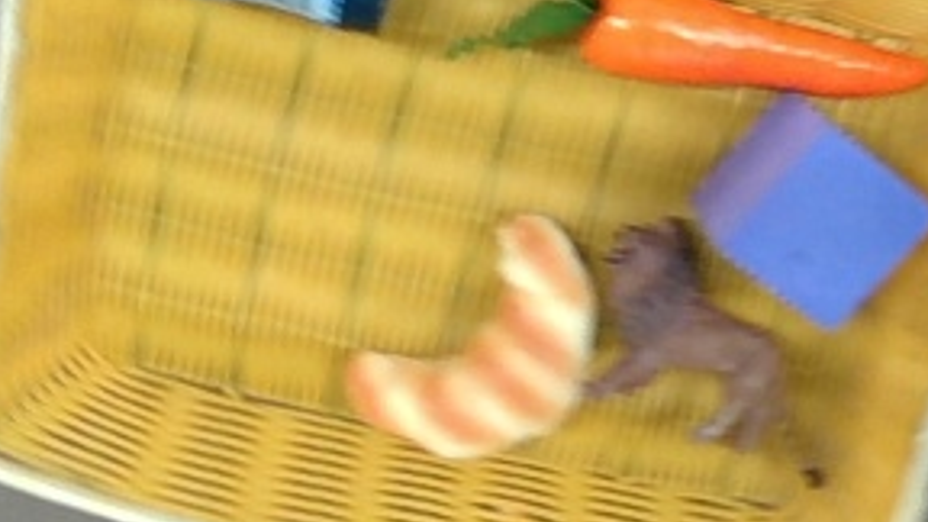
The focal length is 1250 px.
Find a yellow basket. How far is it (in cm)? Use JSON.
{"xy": [230, 198], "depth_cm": 53.4}
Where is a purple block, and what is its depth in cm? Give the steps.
Location: (803, 204)
Opposite edges: (733, 150), (885, 275)
Apparent size = √((885 − 733)² + (275 − 150)²) = 197 px
Physical size ≈ 7.6 cm
Depth = focal length × physical size / apparent size = 1250 × 7.6 / 197 = 48.2 cm
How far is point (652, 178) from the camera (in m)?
0.527
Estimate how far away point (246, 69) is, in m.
0.520
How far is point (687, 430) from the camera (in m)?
0.547
